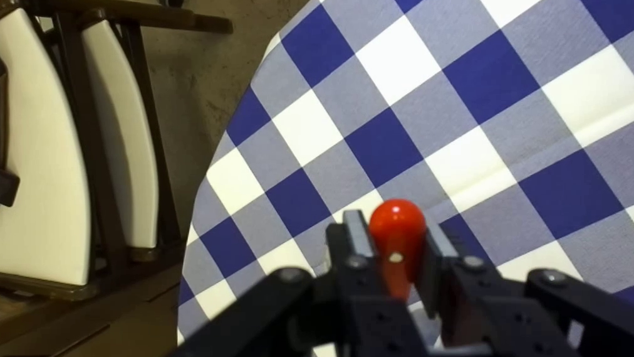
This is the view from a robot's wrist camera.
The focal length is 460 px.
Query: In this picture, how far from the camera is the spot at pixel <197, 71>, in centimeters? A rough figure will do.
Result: Close to 145cm.
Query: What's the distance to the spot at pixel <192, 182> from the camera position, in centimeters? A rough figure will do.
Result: Approximately 153cm.
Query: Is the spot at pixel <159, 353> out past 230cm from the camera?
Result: Nope
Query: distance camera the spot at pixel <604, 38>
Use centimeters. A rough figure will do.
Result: Looks like 27cm.
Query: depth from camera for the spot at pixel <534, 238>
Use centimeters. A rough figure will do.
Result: Approximately 30cm.
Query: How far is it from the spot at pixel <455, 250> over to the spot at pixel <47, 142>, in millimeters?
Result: Looks like 829mm.
